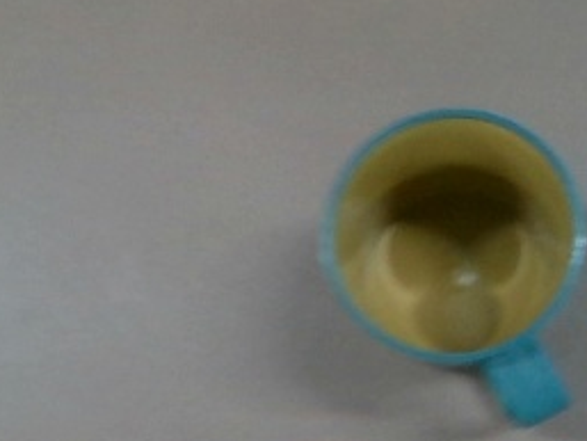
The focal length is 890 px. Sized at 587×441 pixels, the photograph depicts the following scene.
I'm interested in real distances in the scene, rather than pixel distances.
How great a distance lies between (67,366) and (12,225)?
7.8cm

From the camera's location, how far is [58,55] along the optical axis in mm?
451

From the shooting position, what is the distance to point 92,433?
40.2 cm

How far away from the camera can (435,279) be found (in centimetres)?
37.9

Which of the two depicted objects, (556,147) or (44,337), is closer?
(556,147)

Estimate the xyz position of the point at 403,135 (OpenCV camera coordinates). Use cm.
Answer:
(3.6, -2.8, 30.6)

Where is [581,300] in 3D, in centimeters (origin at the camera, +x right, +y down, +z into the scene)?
(11.8, 3.4, 37.3)

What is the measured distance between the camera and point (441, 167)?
0.344 m

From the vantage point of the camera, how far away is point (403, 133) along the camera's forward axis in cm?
30.4

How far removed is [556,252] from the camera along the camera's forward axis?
312mm

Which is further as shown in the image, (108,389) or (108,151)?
(108,151)

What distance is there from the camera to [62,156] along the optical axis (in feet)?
1.435

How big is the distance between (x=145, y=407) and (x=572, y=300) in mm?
193

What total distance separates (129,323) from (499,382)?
0.187 meters

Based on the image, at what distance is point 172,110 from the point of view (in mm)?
431

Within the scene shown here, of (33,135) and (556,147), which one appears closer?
(556,147)

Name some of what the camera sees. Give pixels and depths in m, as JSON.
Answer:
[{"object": "cup", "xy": [455, 238], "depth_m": 0.378}]

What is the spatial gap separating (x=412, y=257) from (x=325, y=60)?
0.105 meters
